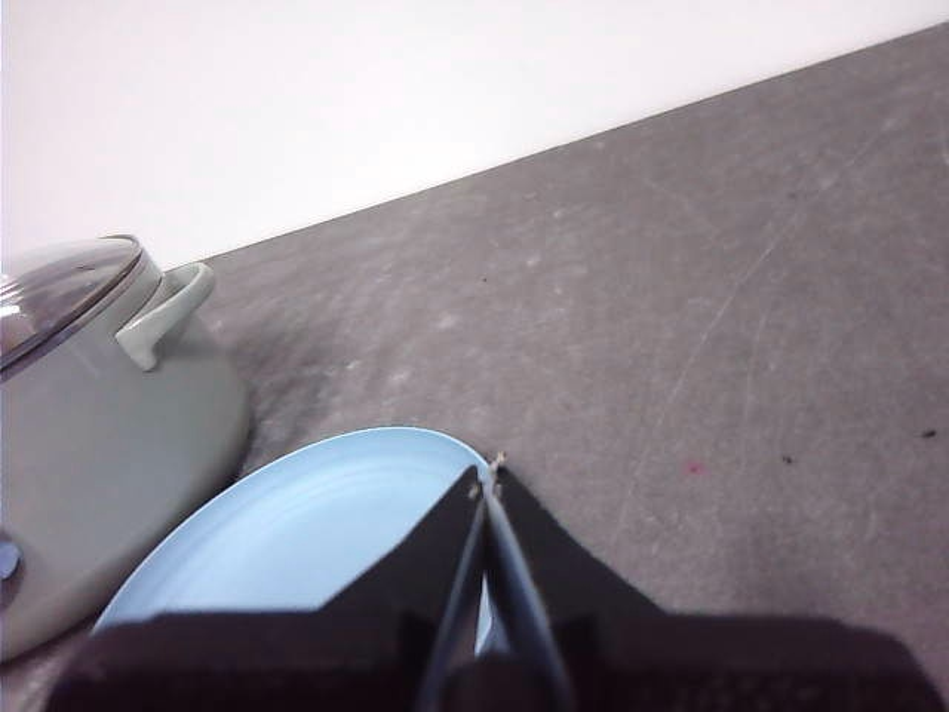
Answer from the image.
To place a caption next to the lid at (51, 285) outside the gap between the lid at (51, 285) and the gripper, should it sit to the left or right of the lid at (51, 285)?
Left
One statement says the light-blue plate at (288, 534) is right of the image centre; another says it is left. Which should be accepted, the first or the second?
The second
